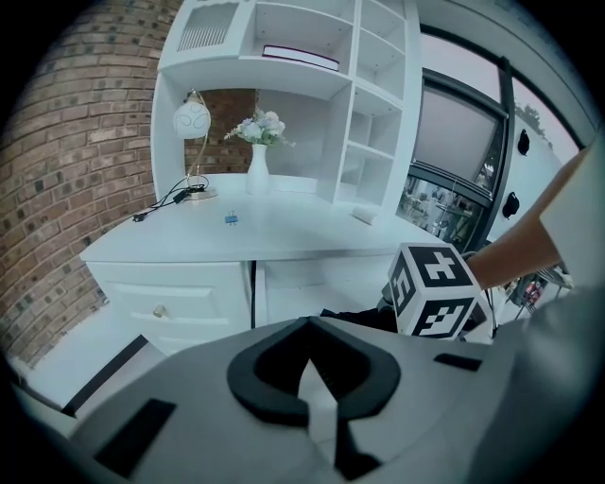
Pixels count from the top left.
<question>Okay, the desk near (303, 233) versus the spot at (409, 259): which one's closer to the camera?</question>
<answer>the spot at (409, 259)</answer>
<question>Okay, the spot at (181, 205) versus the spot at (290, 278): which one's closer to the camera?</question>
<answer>the spot at (290, 278)</answer>
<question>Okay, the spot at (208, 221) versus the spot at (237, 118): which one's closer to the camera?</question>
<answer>the spot at (208, 221)</answer>
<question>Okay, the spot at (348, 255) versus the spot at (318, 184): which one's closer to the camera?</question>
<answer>the spot at (348, 255)</answer>
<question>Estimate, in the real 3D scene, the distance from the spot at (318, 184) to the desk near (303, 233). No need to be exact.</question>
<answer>515 millimeters</answer>
